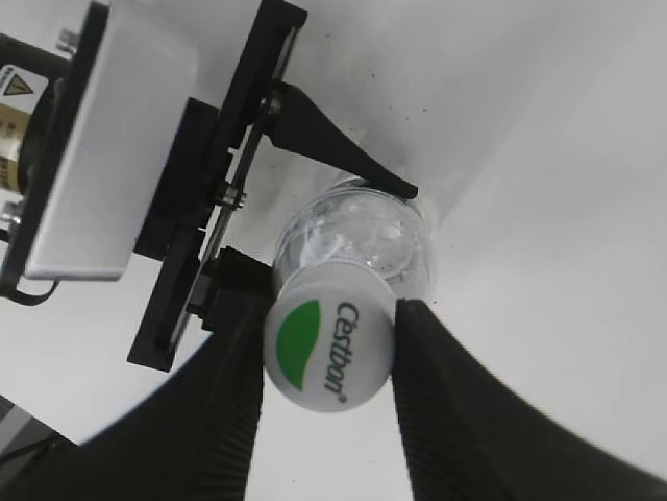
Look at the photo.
the depth at the surface at x=18, y=220 in mm? Roughly is fine. Answer in JSON.
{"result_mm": 124}

Of the surface at x=311, y=85 and the white cap at x=328, y=350, which lies nearer to the camera? Answer in JSON.
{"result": "white cap at x=328, y=350"}

Compute the norm of the vector from the surface at x=18, y=220 to the surface at x=311, y=85. Report lengths in mm. Roughly is fine. Answer in JSON.
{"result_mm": 180}

Using depth, how far is the white cap at x=328, y=350 from the surface at x=8, y=307 in mm? Roughly is fine. Answer in JSON.
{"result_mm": 292}

